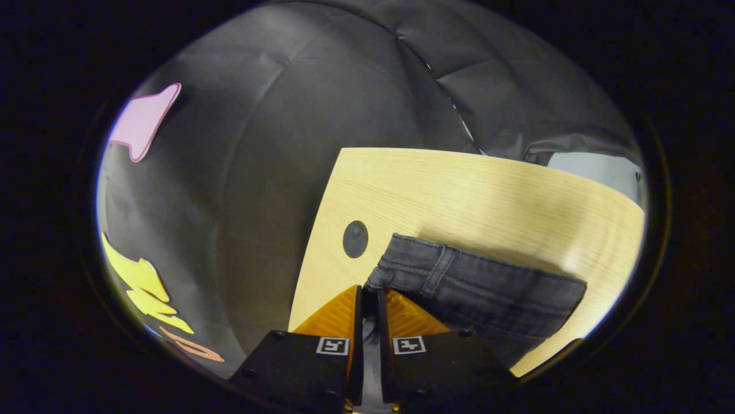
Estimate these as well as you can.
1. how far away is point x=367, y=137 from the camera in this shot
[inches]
It's roughly 15.1 in from the lens.
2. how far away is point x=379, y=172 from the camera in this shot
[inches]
It's roughly 10.4 in from the lens.
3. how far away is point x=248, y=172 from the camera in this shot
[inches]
It's roughly 11.3 in from the lens.
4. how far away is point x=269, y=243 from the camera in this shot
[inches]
It's roughly 14.3 in from the lens.
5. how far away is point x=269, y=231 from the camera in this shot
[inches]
It's roughly 14.0 in from the lens.
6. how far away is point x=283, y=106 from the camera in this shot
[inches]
It's roughly 10.4 in from the lens.
